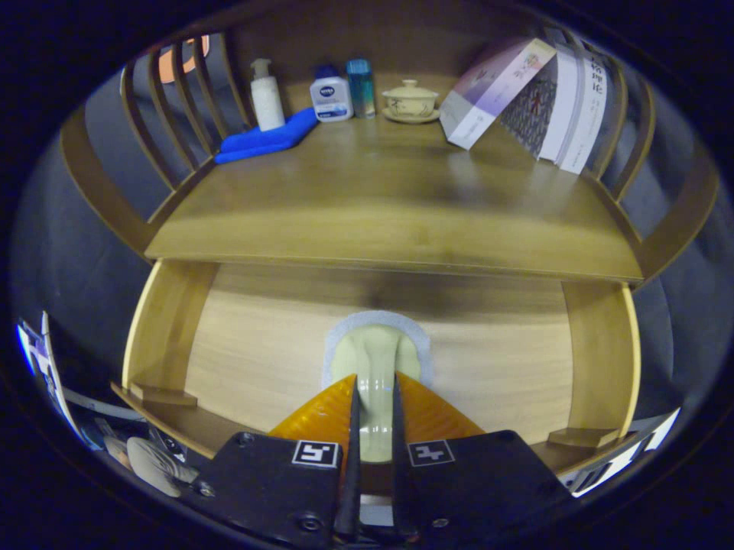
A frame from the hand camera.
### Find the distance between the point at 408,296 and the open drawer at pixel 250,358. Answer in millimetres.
202 mm.

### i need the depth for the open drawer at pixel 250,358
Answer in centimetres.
24.9 cm.

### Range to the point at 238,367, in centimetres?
24.6 cm.

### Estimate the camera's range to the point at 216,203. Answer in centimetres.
22.7 cm.

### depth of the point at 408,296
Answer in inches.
10.3 in.

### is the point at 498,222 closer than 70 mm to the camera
No.

